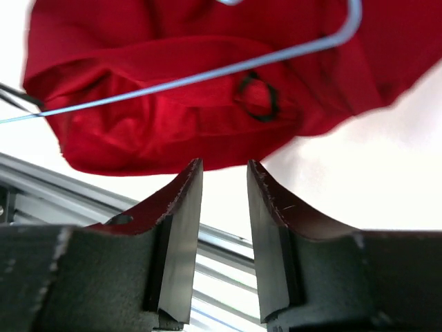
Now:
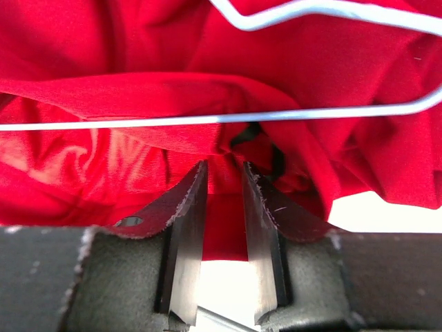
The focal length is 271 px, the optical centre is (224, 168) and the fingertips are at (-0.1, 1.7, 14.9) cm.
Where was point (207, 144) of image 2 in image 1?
[223, 97]
